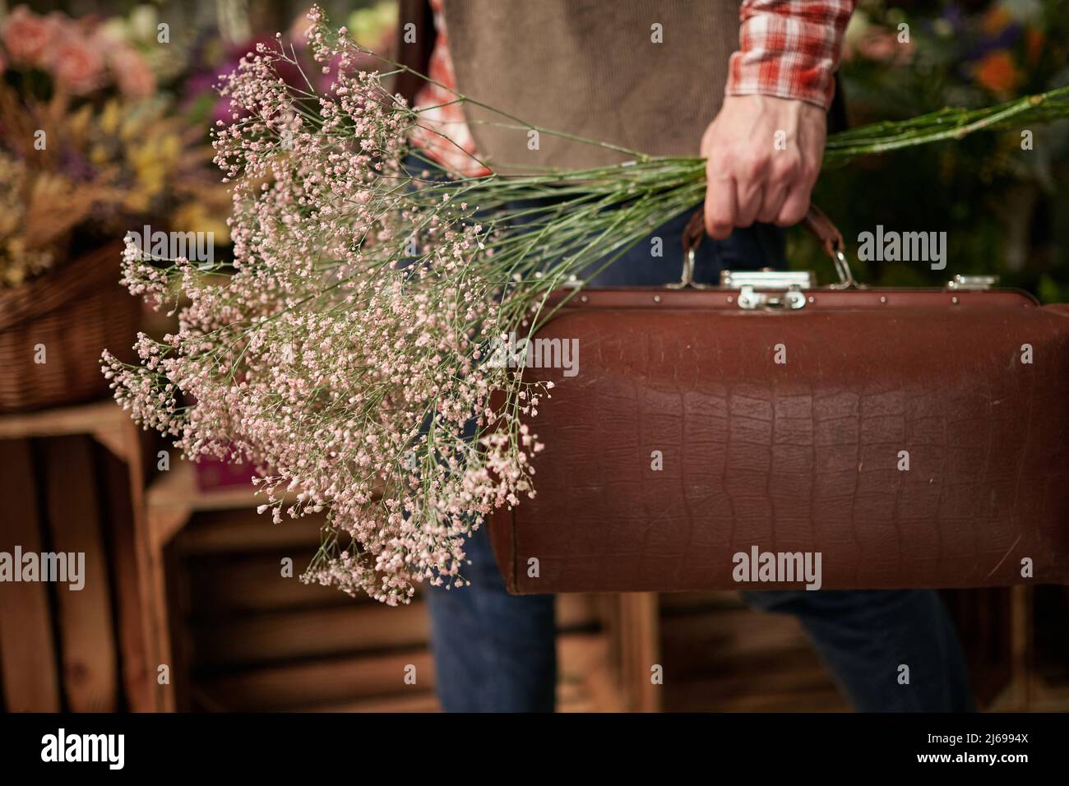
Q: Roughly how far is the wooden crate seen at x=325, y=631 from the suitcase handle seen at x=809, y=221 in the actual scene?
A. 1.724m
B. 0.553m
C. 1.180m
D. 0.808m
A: D. 0.808m
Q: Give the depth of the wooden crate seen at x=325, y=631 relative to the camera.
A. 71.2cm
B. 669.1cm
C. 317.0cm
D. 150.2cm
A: D. 150.2cm
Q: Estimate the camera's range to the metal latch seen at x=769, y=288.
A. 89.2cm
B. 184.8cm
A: A. 89.2cm
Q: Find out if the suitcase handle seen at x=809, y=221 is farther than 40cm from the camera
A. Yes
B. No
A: A. Yes
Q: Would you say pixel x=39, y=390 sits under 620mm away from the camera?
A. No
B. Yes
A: A. No
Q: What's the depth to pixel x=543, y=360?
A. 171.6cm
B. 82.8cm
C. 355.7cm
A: B. 82.8cm
